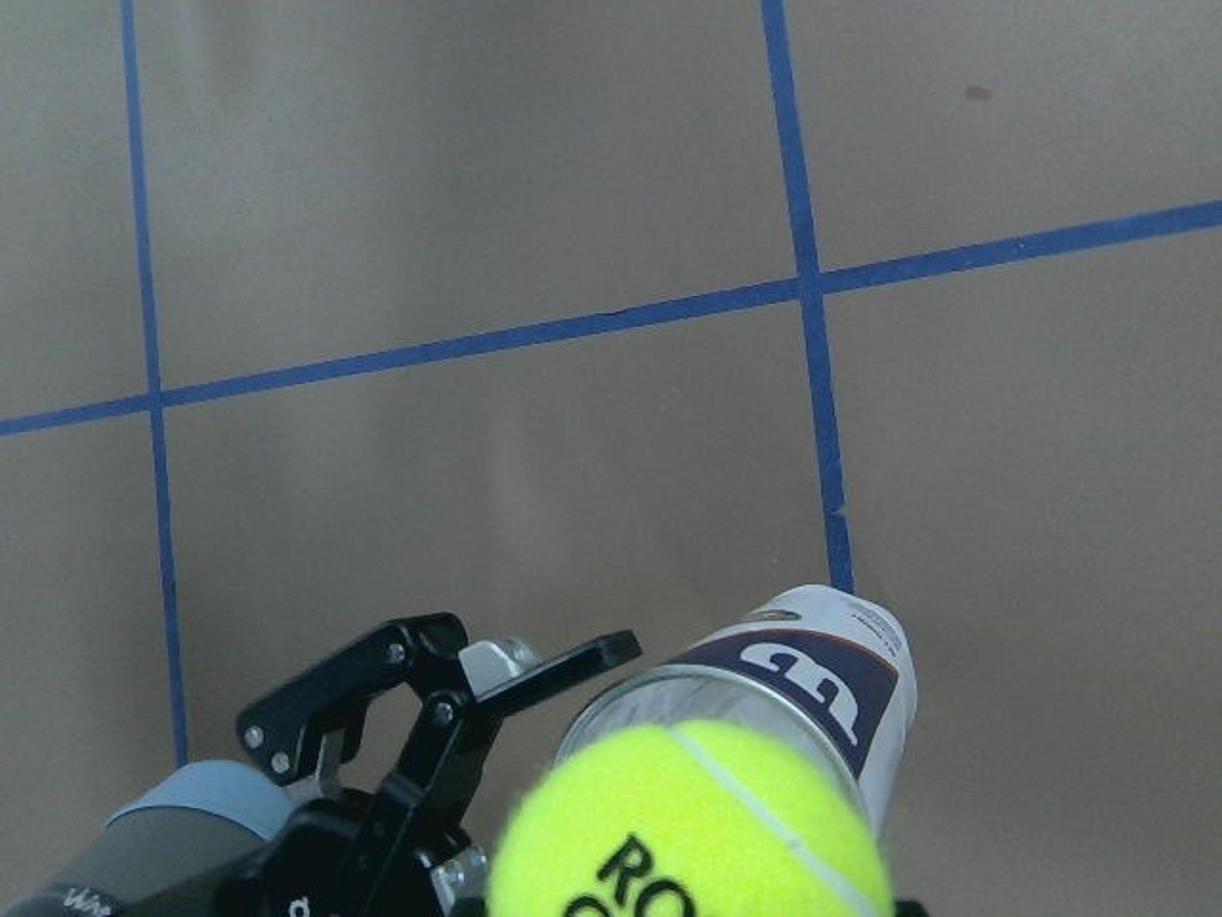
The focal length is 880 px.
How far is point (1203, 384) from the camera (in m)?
0.35
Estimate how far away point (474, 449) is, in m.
0.47
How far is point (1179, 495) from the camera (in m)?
0.35
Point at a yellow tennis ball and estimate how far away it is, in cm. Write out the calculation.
Pixel: (690, 820)
Edges: (512, 818), (862, 818)
Size in pixels = 862 - 512 = 350 px
Actual size ≈ 5.6 cm
Depth = focal length × actual size / size in pixels = 880 × 5.6 / 350 = 14.1 cm
